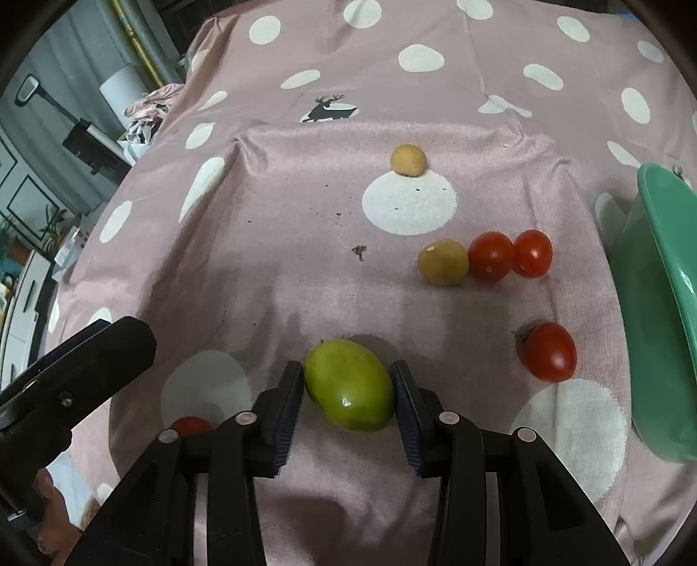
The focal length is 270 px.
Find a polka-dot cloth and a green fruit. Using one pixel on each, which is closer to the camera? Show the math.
Polka-dot cloth: at (304, 218), depth ≈ 18.8 cm
Green fruit: at (349, 385), depth ≈ 10.0 cm
Depths: 10.0 < 18.8
Closer to the camera: green fruit
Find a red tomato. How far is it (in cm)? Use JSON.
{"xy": [550, 351], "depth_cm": 9.6}
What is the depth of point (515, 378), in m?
0.112
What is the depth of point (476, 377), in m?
0.118
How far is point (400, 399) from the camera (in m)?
0.098
